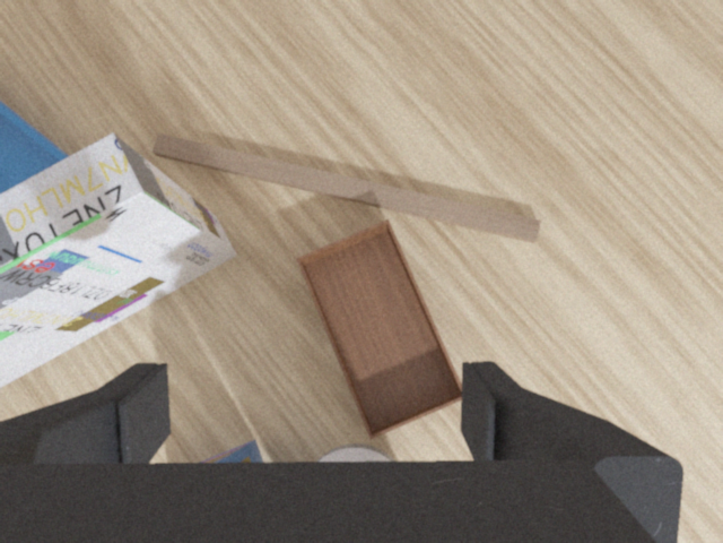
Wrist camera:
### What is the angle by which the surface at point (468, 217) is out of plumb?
89 degrees.

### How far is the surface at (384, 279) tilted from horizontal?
0 degrees.

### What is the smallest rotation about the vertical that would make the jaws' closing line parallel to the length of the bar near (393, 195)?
14 degrees.

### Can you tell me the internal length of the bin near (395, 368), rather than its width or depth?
95 mm.

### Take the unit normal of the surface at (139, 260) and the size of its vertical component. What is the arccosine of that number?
90 degrees.

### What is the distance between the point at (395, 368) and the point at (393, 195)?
93 mm.

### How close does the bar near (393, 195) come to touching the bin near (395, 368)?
10 mm.

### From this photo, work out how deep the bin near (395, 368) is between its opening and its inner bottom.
18 mm.

